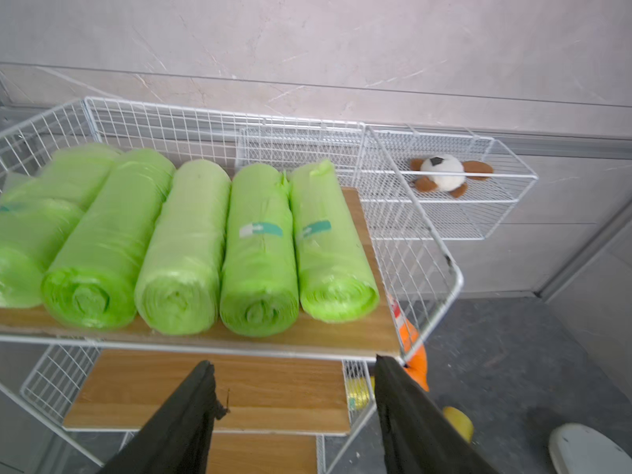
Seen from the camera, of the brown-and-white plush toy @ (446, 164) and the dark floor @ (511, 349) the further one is the dark floor.
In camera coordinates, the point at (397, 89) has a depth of 41.8 centimeters.
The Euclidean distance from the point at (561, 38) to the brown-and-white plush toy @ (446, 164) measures 24.4 centimeters.
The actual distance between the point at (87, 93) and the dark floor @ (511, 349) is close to 97.3 centimeters.
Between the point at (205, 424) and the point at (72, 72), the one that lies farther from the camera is the point at (72, 72).
